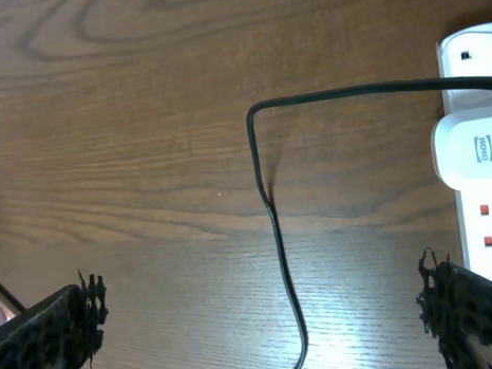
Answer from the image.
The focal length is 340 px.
the white block near (489, 146) left-right relation to gripper: right
the white block near (489, 146) approach depth from fingertips: 12.2 cm
